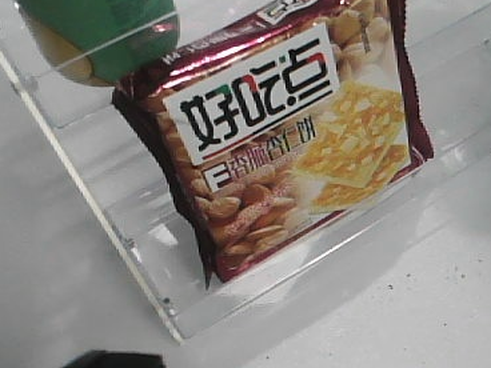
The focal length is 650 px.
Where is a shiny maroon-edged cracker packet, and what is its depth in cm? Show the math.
Location: (279, 123)
Edge pixels: (168, 182), (406, 57)
Size in pixels = √((406 - 168)² + (182 - 57)²) = 269 px
True size ≈ 13.3 cm
Distance from the camera = focal length · true size / size in pixels = 650 · 13.3 / 269 = 32.1 cm
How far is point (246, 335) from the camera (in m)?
0.348
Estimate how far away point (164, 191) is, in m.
0.394
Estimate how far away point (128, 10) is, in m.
0.273
